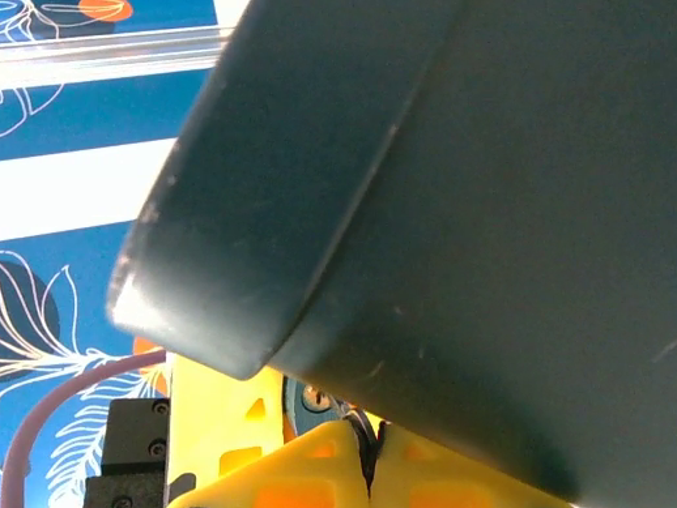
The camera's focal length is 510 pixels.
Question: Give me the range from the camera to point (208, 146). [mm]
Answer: 56

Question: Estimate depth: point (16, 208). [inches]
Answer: 27.8

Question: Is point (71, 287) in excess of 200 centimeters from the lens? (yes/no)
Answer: No.

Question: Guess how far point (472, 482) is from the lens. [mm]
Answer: 69

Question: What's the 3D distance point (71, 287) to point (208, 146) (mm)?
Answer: 736

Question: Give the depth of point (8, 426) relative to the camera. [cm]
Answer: 67.2

